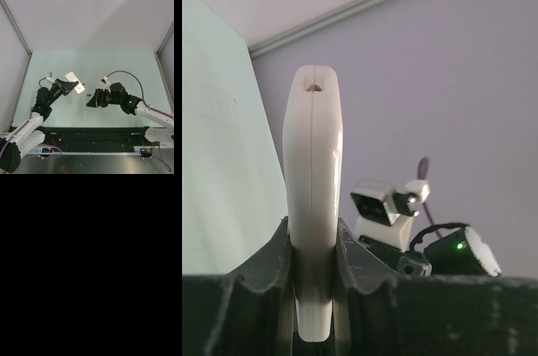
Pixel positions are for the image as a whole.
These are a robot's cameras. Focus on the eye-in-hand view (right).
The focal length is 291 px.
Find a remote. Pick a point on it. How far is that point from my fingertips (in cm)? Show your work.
Where the fingertips would meet: pixel (315, 214), depth ≈ 14.9 cm
Remote: pixel (312, 164), depth ≈ 8.7 cm
Forward = object depth - fingertip depth = 8.7 - 14.9 = -6.2 cm
Right of the fingertips ≈ 0.0 cm
Down from the fingertips ≈ -2.2 cm
Distance = sqrt(forward^2 + right^2 + down^2) = sqrt((-6.2)^2 + 0.0^2 + (-2.2)^2) = 6.6 cm
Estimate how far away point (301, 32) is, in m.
0.86
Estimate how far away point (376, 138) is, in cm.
83.4
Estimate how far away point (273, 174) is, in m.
0.77
